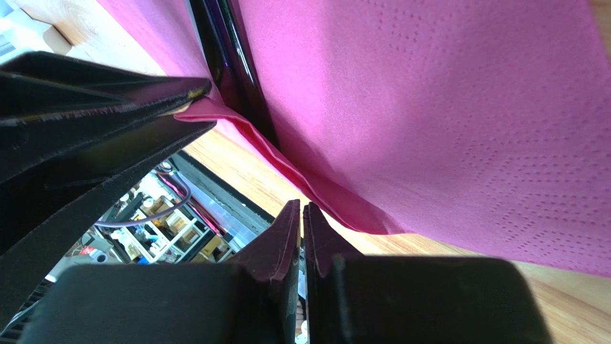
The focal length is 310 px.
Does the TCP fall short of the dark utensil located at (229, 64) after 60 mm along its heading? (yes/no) no
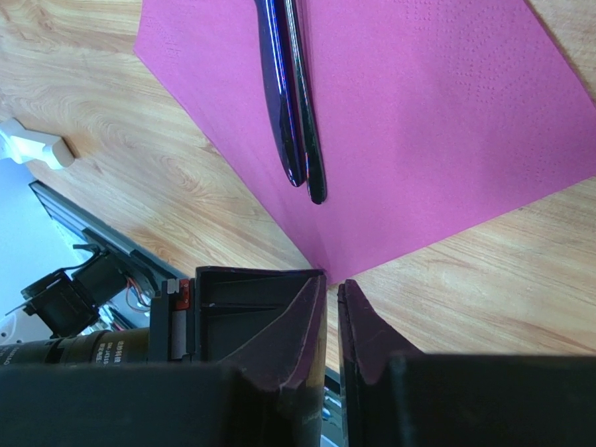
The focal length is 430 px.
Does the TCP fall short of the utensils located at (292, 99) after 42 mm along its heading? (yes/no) yes
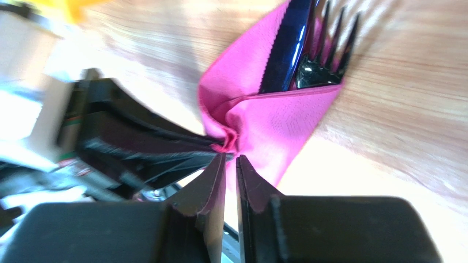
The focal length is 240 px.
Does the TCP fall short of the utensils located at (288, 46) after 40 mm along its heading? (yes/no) no
